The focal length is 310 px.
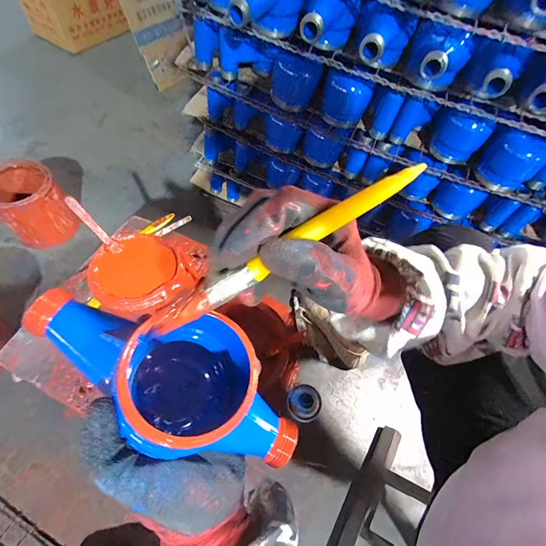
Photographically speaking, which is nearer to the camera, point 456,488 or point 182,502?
point 182,502

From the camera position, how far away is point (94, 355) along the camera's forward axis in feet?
0.65

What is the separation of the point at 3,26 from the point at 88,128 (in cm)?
70.7

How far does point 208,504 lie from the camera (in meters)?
0.20

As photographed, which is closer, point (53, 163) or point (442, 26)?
point (442, 26)

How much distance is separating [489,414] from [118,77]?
61.71 inches

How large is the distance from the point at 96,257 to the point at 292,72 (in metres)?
0.46

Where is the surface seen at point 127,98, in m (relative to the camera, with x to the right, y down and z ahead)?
(-0.605, -0.723, 1.291)

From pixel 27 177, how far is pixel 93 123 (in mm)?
404

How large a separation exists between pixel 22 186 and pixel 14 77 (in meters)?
0.76

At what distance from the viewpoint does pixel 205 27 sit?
53.8 centimetres

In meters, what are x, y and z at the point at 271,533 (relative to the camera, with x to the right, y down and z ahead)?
(-0.001, 0.165, 0.198)

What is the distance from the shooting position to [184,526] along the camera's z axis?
18.8 cm

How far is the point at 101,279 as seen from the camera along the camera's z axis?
19.67 inches

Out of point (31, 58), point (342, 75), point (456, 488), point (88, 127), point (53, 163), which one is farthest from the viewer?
point (31, 58)

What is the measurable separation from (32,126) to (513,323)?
1514mm

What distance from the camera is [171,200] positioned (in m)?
1.04

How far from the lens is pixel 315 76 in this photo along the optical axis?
0.53 metres

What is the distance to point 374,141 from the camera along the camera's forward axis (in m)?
0.58

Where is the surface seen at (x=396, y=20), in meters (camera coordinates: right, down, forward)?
(0.170, -0.350, 0.430)

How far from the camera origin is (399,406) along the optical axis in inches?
28.95

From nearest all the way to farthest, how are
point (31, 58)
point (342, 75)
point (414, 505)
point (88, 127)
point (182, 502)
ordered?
point (182, 502) → point (342, 75) → point (414, 505) → point (88, 127) → point (31, 58)

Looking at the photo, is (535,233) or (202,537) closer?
(202,537)
